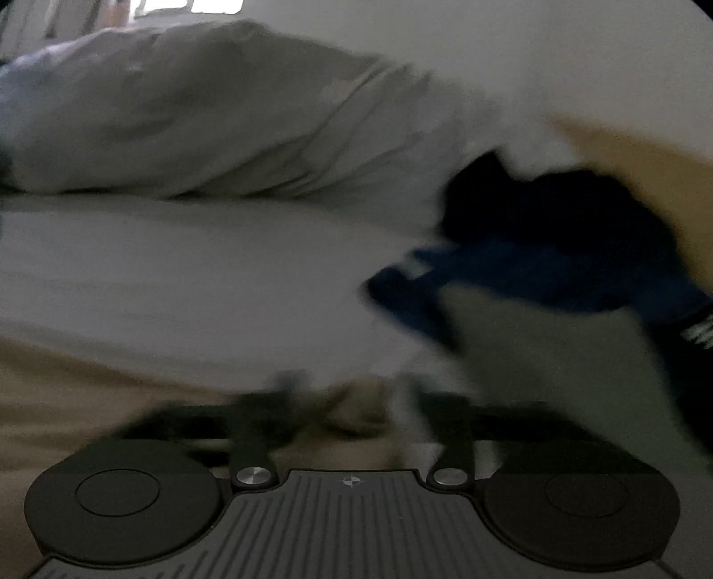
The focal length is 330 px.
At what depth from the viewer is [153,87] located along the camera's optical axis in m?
0.349

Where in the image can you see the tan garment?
(66, 401)

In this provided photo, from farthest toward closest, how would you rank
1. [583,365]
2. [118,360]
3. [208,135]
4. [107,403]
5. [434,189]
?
1. [434,189]
2. [208,135]
3. [583,365]
4. [118,360]
5. [107,403]

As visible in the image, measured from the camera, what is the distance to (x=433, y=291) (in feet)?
0.884

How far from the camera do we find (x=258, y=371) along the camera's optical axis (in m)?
0.170

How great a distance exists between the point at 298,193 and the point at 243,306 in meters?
0.310

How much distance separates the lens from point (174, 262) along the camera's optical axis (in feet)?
0.831

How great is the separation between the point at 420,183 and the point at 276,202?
0.222m

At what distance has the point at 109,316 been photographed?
6.77 inches

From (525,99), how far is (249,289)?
4.319 feet

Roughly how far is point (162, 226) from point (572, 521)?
37.8 cm

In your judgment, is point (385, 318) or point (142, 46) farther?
point (142, 46)

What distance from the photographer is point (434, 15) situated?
0.825 meters

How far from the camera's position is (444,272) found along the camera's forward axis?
346 mm

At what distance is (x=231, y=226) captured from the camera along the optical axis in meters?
0.350

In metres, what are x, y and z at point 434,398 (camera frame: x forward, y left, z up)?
(0.091, -0.024, -0.029)

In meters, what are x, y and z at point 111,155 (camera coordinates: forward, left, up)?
(0.343, 0.329, 0.197)

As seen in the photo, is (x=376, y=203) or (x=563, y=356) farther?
(x=376, y=203)
